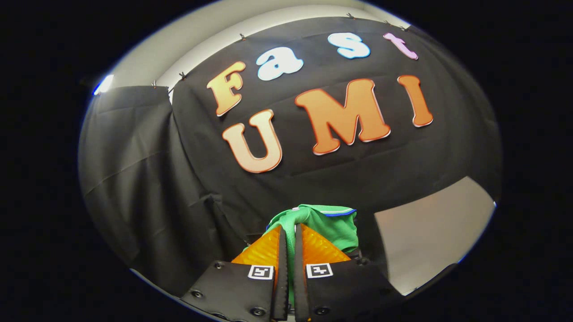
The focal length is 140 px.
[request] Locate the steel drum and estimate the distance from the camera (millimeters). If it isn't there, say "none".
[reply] none
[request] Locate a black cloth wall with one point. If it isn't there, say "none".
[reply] x=179, y=179
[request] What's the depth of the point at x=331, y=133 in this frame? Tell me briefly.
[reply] Estimated at 588 mm.
